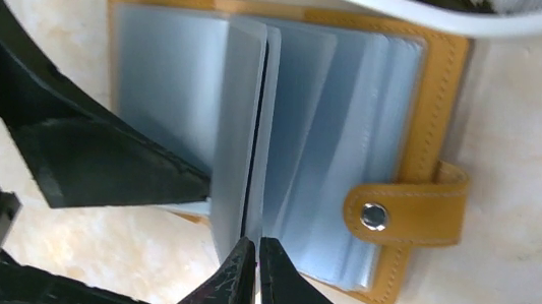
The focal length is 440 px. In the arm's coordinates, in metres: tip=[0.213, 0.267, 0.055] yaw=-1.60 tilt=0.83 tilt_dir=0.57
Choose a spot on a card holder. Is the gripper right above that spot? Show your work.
Card holder: at (307, 119)
Going straight down, the gripper lands at: (304, 219)
Offset right in the image ≈ 0.002 m
Offset up in the image ≈ 0.040 m
Image right, in the arm's axes = (cos(yaw), sin(yaw)) = (cos(-1.60), sin(-1.60)) = (-0.029, -1.000)
Image up, in the arm's axes = (-sin(yaw), cos(yaw)) = (1.000, -0.029)
Move = offset right × image right + offset up × image up = 0.002 × (-0.029, -1.000) + 0.040 × (1.000, -0.029) = (0.040, -0.003) m
New position = tip + move = (0.213, 0.267) + (0.040, -0.003) = (0.253, 0.264) m
Distance to move = √(0.040² + (-0.003)²) = 0.040 m
Lined up (within 0.02 m)? 0.040 ≥ 0.02, so no
